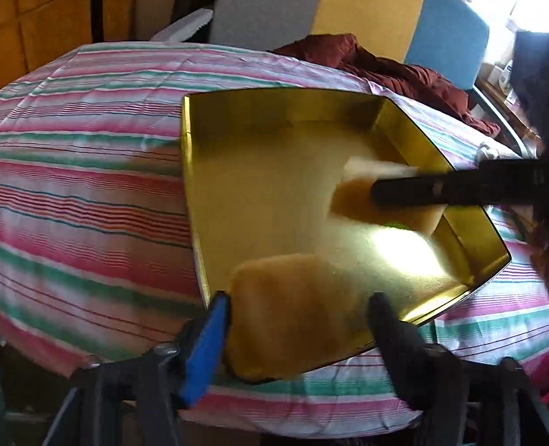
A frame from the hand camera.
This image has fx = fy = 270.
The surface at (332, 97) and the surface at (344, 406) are thirty-three centimetres apart.
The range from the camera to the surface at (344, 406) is sixteen centimetres.
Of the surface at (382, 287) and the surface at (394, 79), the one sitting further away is the surface at (394, 79).
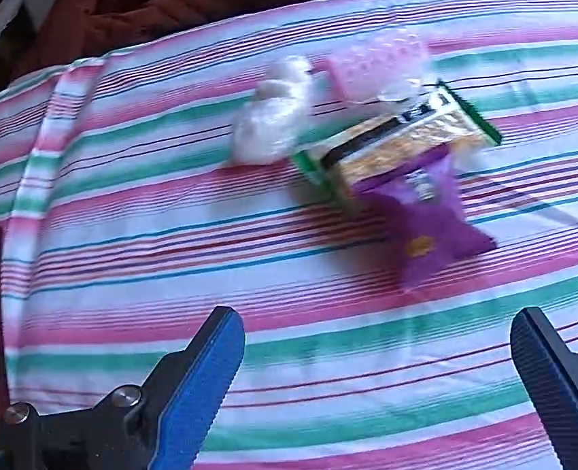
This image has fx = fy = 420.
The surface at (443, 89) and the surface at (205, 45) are twenty-two centimetres apart.
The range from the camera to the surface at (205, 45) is thirty-four centimetres.
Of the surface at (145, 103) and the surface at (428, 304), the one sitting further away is the surface at (145, 103).
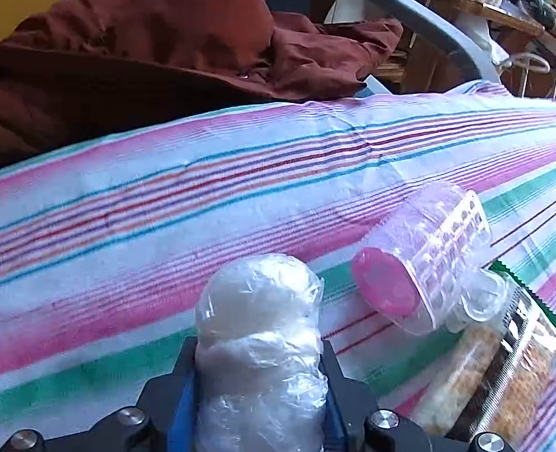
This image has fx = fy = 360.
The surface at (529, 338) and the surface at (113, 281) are eighteen centimetres apart.
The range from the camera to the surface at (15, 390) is ten centimetres.
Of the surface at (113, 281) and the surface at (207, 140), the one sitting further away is the surface at (207, 140).
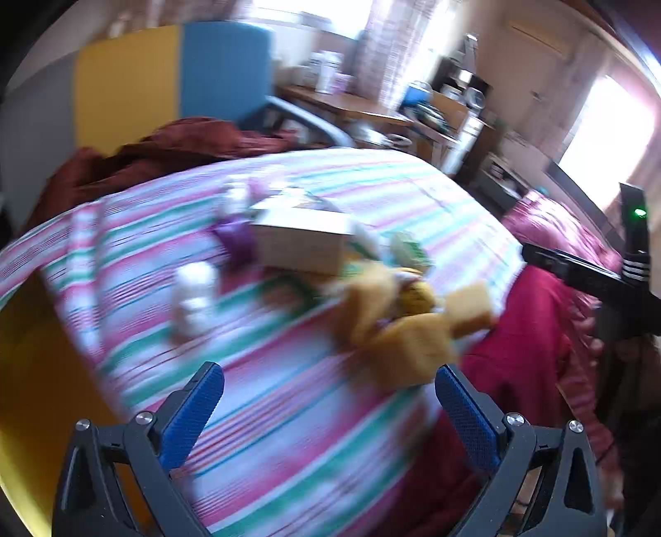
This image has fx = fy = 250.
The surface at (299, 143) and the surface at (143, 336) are sixty-four centimetres apart.
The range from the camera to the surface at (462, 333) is twenty-seven centimetres.
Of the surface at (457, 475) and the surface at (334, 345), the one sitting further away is the surface at (334, 345).
